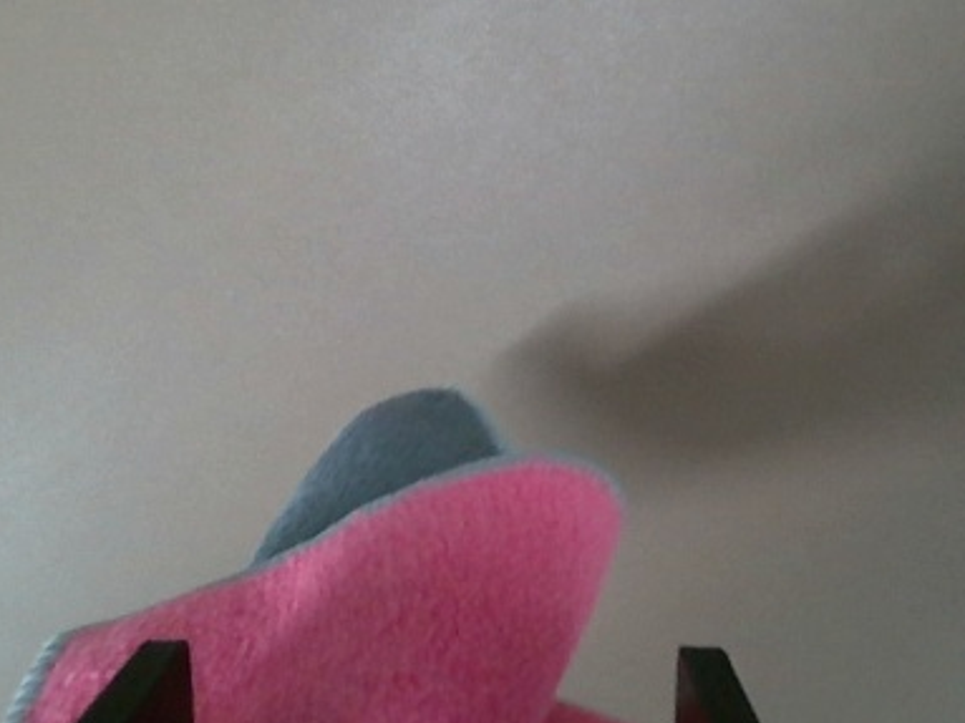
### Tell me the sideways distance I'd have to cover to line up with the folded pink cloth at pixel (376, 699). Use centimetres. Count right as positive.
-0.9

